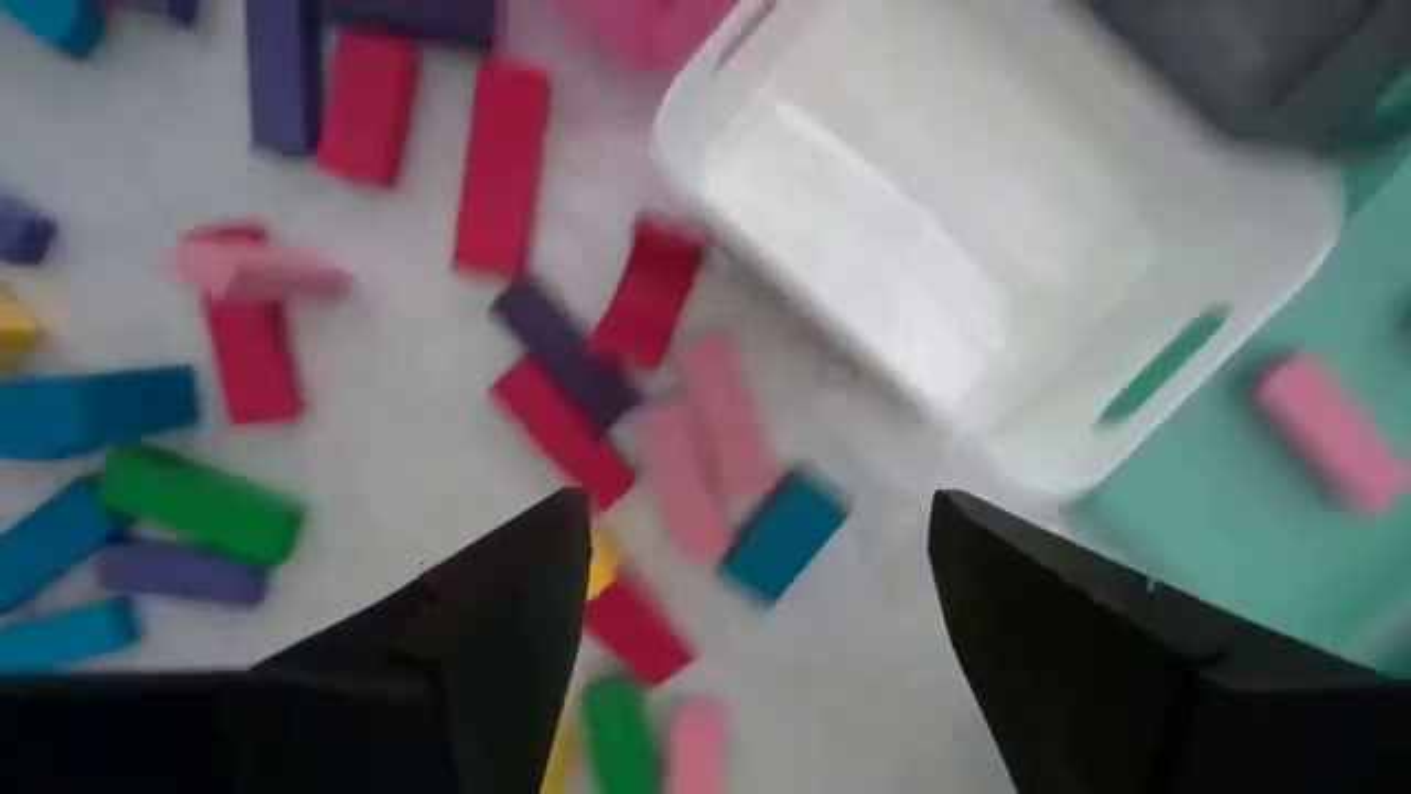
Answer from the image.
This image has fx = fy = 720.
Q1. Moving the center of a region of interest from the blue block near 801,514 over to the pink block near 1326,426, is the horizontal move to the right or left?
A: left
B: right
A1. B

Q2. If a strip of tape covers one side edge of the picture far enough to hide the green block near 159,486 but not the blue block near 801,514, which edge is it on: left or right?
A: left
B: right
A2. A

